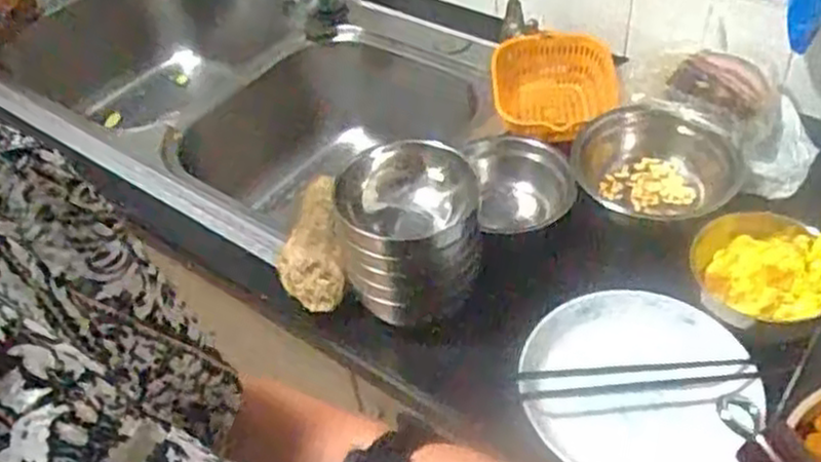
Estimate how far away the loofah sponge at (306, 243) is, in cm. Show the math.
Edge pixels: (315, 176), (332, 311)
Real size ≈ 13.7 cm
Size in the image = √((332 - 315)² + (311 - 176)²) = 136 px
Focal length ≈ 780 px
Distance from the camera = focal length · real size / size in the image = 780 · 13.7 / 136 = 78.6 cm
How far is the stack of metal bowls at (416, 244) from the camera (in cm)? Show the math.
Edge pixels: (407, 140), (407, 326)
Real size ≈ 16.9 cm
Size in the image = 326 - 140 = 186 px
Distance from the camera = focal length · real size / size in the image = 780 · 16.9 / 186 = 70.9 cm
